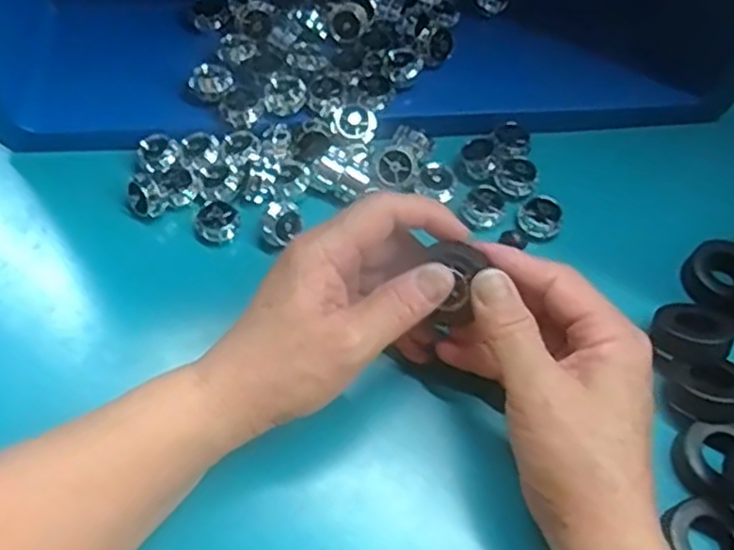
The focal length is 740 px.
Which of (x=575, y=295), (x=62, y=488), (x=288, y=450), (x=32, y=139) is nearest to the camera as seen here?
(x=62, y=488)

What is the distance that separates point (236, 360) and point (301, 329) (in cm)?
3.2

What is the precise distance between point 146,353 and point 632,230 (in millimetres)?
396

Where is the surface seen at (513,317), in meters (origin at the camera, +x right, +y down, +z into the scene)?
(0.062, 0.018, 0.319)

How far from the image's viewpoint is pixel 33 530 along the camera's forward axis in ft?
0.92

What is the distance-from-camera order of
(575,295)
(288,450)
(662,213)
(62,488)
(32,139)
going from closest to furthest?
(62,488) < (575,295) < (288,450) < (32,139) < (662,213)

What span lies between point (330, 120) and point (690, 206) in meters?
0.30

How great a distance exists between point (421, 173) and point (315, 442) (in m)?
0.17

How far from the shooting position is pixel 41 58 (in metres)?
0.46

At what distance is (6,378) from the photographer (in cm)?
37.4

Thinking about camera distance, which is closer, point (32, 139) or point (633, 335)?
point (633, 335)

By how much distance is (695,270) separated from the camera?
0.43 metres

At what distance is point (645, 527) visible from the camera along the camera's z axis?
0.28m

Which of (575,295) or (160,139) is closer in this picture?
(575,295)

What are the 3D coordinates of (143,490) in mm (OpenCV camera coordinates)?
(-93, 90, 300)

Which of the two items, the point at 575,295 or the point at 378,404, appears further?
the point at 378,404

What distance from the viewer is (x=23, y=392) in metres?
0.37

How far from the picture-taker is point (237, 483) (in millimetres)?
351

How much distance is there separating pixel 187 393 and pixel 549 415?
148 millimetres

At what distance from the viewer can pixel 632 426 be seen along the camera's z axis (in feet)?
0.97

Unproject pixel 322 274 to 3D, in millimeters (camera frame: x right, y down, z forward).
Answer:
(-19, 0, 317)

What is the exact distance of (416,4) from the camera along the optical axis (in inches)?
18.84

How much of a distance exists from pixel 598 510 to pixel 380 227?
5.69 inches
